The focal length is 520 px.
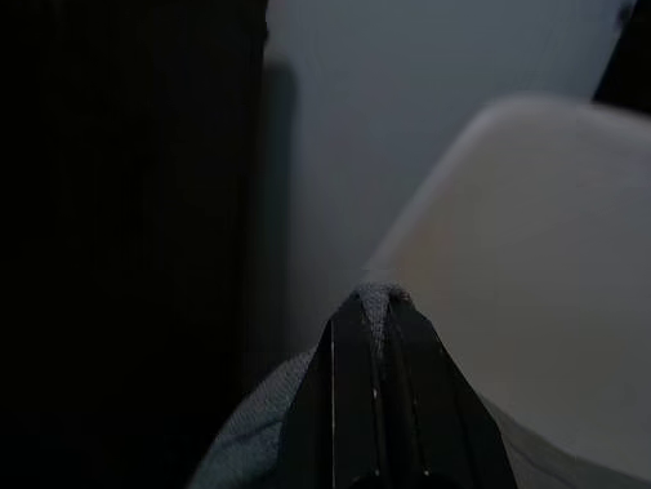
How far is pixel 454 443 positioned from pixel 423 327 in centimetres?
2.7

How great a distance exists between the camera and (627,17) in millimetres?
430

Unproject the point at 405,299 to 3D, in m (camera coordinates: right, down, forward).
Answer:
(0.016, 0.011, 0.105)

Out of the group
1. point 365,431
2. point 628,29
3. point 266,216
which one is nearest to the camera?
point 365,431

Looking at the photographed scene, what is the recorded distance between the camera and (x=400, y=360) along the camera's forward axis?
8.4 centimetres

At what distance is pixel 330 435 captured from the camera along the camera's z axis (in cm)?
7.5

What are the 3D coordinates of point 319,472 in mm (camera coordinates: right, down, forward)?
(-1, 31, 70)

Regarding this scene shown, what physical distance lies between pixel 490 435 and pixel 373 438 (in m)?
0.017

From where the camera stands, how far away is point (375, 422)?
0.075m

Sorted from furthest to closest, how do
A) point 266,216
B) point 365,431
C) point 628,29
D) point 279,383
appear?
1. point 266,216
2. point 628,29
3. point 279,383
4. point 365,431

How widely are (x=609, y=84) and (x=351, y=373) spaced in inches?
18.22

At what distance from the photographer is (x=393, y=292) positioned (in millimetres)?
109

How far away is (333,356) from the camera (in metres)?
0.090

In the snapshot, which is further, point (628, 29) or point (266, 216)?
point (266, 216)

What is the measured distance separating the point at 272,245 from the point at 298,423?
2.612 ft

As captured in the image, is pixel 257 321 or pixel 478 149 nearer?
pixel 478 149

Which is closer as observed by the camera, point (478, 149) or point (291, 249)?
point (478, 149)

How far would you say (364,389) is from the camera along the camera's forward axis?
0.081 meters

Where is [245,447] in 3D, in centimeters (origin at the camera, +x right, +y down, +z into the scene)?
(-1.6, 3.9, 10.2)

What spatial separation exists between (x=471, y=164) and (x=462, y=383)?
40.0 cm

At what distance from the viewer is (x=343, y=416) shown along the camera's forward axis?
7.6 centimetres

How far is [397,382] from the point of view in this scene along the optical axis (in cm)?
8.0
